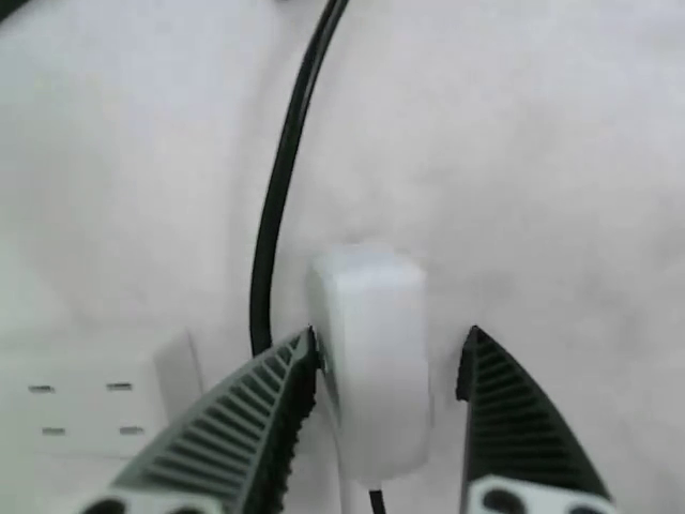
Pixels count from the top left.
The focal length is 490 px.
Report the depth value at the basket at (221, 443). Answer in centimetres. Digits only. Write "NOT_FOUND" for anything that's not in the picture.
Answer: NOT_FOUND
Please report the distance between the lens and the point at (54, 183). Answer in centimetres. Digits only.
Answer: 11.5
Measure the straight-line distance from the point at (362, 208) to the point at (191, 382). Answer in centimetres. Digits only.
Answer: 6.4
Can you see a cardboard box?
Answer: no
